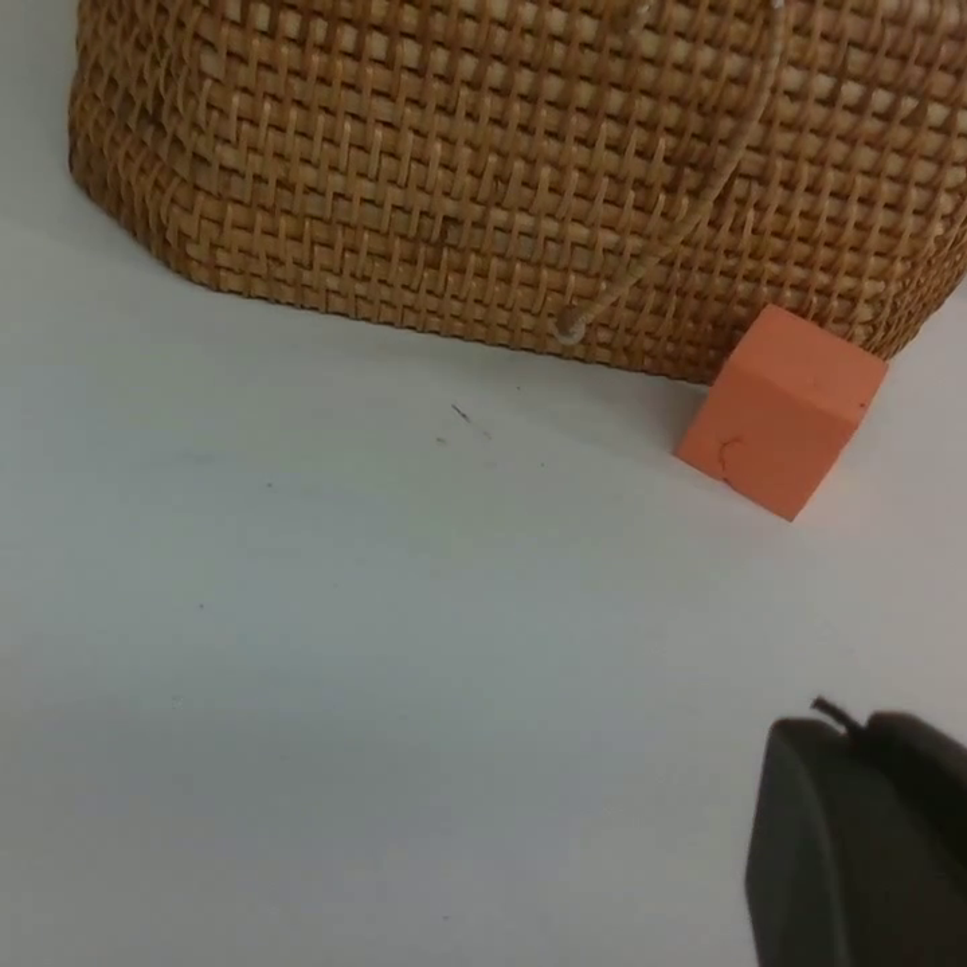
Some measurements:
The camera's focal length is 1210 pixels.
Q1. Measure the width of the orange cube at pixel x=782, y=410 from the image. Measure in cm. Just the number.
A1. 3.5

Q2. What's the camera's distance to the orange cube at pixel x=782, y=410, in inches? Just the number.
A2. 11.9

